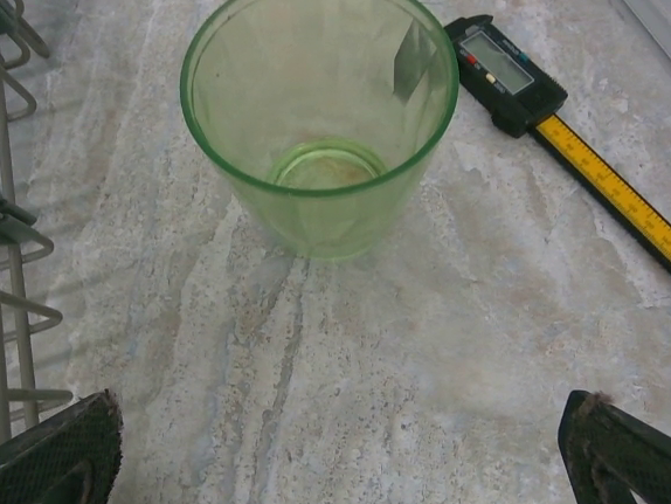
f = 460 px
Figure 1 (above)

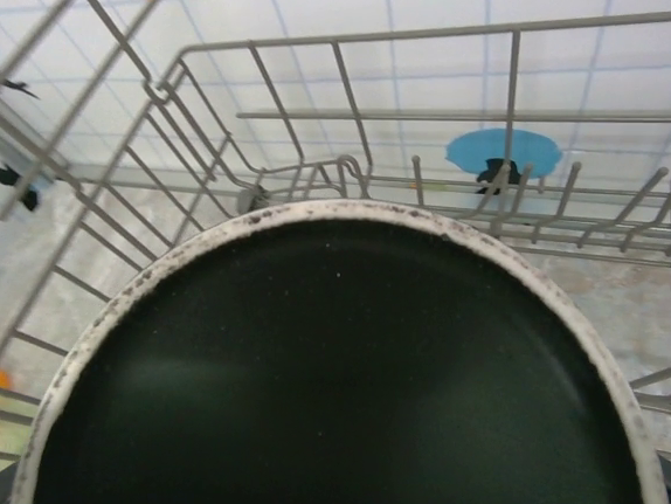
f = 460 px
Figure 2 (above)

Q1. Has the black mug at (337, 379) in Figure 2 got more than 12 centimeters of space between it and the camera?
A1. no

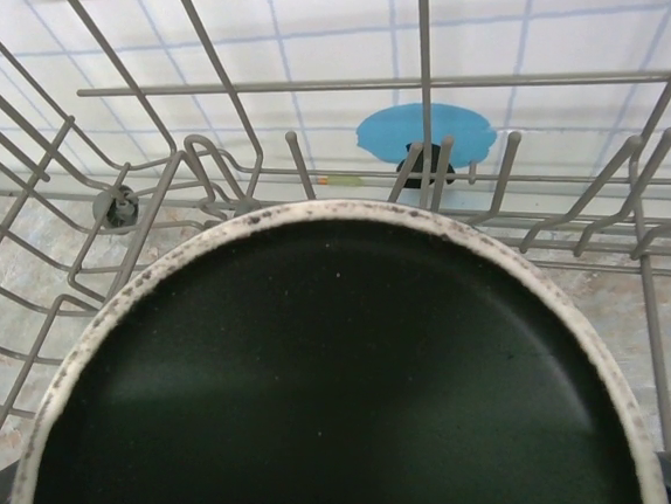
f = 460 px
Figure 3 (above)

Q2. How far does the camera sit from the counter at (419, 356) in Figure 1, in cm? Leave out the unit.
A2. 19.7

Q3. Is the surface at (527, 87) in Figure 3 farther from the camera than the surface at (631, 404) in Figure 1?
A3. yes

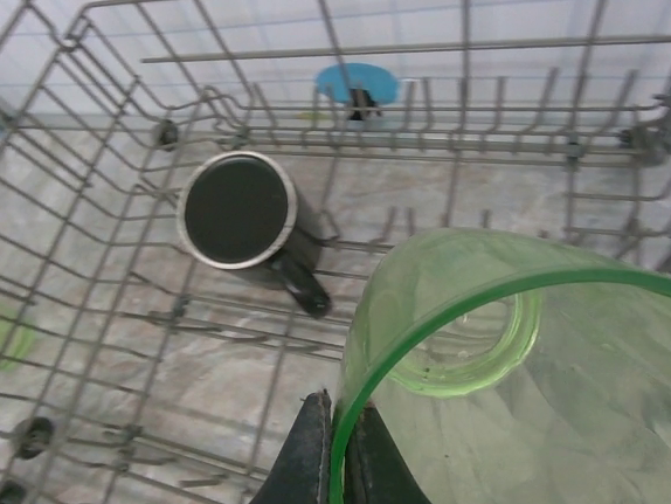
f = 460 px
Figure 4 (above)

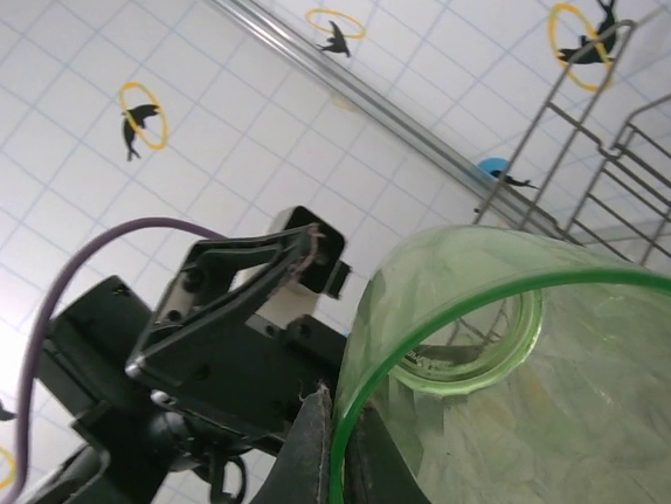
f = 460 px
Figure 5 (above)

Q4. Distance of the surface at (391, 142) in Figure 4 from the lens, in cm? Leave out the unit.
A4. 45.8

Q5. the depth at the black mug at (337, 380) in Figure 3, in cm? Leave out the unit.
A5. 5.8

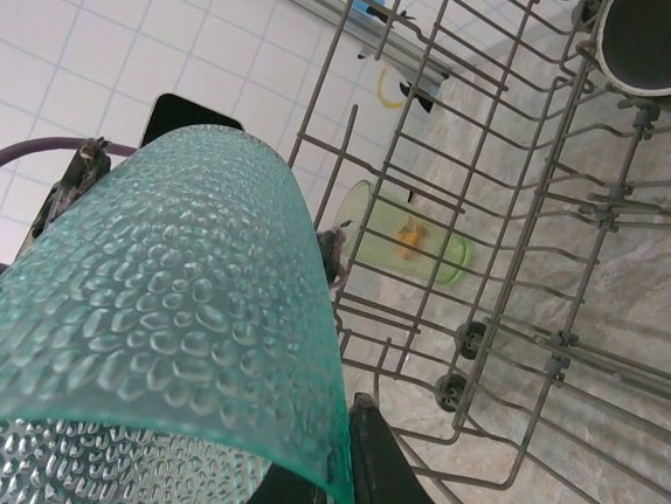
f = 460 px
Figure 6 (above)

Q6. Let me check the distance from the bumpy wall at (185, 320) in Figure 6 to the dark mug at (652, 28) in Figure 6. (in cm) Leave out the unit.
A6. 25.4

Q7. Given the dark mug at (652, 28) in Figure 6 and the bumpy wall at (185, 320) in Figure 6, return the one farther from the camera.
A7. dark mug

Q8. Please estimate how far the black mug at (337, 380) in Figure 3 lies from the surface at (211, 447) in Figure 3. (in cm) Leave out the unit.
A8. 1.8

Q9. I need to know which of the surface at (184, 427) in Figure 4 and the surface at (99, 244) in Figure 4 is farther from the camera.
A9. surface at (99, 244) in Figure 4

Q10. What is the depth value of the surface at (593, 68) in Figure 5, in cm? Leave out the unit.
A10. 45.6

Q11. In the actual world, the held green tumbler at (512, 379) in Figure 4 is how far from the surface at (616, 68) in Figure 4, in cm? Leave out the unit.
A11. 32.6

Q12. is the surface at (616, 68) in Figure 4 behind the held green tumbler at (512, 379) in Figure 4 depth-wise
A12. yes

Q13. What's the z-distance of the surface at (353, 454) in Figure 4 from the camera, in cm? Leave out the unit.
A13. 7.3

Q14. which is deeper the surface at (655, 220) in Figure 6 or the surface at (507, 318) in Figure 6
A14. surface at (507, 318) in Figure 6

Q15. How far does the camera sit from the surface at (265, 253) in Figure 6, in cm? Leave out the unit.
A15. 9.1

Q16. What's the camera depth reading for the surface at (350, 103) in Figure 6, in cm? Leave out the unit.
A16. 75.5

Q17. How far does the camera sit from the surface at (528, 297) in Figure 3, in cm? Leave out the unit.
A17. 6.0

